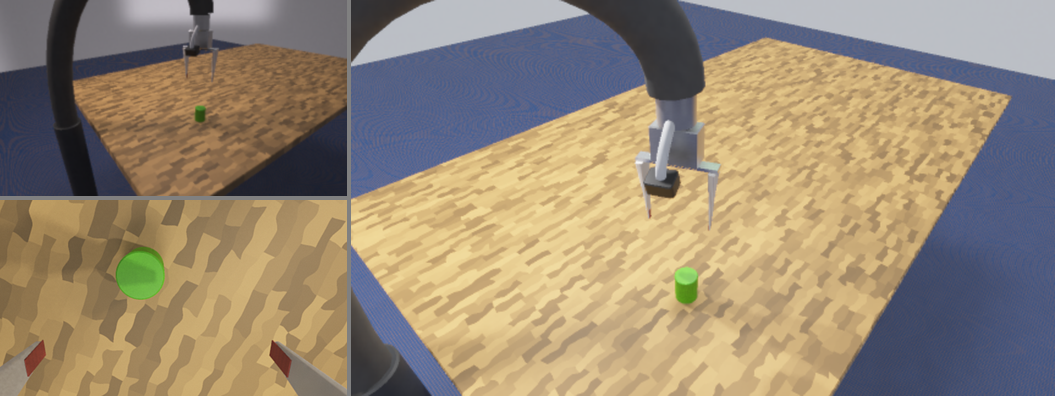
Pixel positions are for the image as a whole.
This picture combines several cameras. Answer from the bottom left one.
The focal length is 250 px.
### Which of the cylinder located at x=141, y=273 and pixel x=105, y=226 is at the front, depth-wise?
The cylinder located at x=141, y=273 sits closer.

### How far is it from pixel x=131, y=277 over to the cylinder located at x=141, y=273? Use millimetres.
Just about 9 millimetres.

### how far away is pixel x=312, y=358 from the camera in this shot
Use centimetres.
Its depth is about 27.9 centimetres.

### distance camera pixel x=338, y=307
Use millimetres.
It's 266 millimetres away.

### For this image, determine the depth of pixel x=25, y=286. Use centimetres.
The depth is 24.4 centimetres.

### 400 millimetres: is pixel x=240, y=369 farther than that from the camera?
No.

